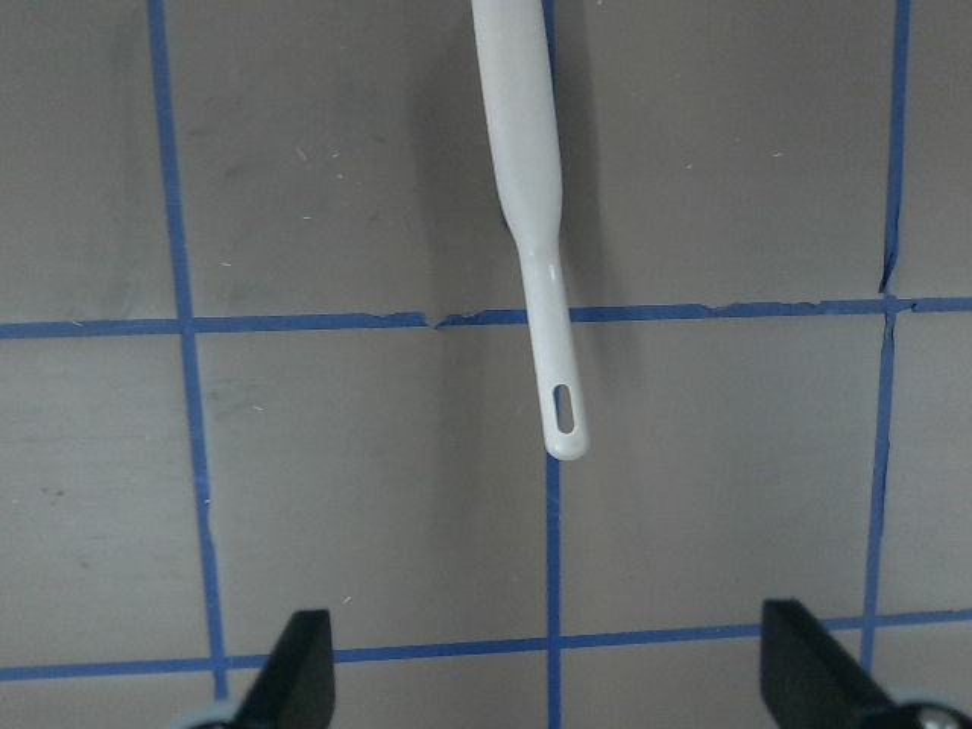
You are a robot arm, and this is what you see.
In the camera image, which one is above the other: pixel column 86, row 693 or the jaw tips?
the jaw tips
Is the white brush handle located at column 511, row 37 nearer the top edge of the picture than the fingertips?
yes
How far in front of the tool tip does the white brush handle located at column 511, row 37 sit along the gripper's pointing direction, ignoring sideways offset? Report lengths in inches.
around 9.8in
